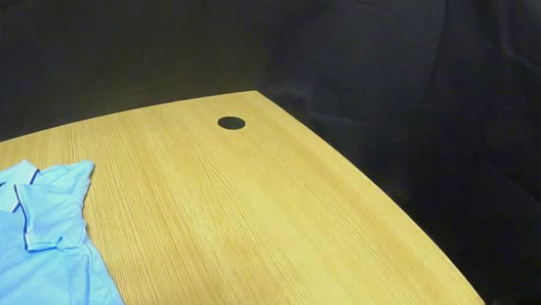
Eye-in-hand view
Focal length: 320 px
How far into the scene is pixel (269, 97), counting from the camera? Answer in millimeters. Digits only. Answer: 764
How far into the scene is pixel (8, 193), counting from the camera? Answer in millimeters. Digits only. Answer: 337
what is the distance from camera to pixel (303, 12) minus the distance to pixel (92, 90)
Answer in millimeters. Digits only. Answer: 102
Could you check which is nearer to the camera, pixel (395, 43) or pixel (348, 298)? Answer: pixel (348, 298)
Measure the straight-line distance from pixel (115, 119) to pixel (348, 298). Answer in millimeters. Digits only. Answer: 534
At what distance from the camera does pixel (115, 119) appear? Answer in millimeters. Digits only. Answer: 561
What distance separates pixel (395, 43) from pixel (303, 12)? Answer in millimeters. Digits only. Answer: 217
